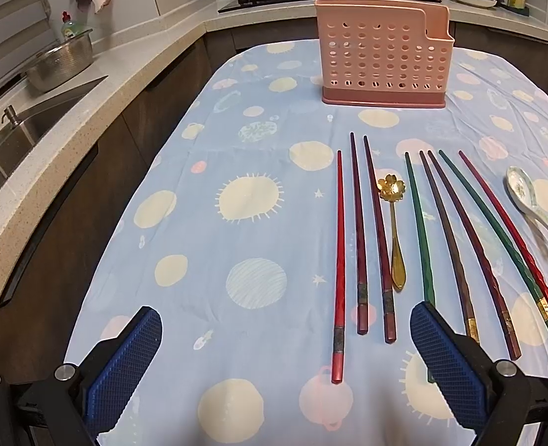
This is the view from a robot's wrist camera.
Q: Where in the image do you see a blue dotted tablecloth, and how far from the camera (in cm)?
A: 253,172, 32.7 cm
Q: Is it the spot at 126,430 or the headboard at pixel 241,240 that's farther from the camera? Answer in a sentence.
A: There isn't a headboard in this view.
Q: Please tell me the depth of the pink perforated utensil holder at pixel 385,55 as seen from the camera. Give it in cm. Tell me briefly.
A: Somewhere near 33.3 cm.
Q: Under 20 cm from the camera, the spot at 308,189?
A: no
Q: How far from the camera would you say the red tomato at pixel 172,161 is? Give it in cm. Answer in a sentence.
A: This image doesn't seem to have a red tomato in it.
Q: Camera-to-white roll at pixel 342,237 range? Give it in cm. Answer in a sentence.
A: I don't see a white roll.
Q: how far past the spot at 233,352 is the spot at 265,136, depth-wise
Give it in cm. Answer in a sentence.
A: The spot at 265,136 is 16.6 cm farther back.
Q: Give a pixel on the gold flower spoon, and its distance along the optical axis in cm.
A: 393,227, 25.4 cm
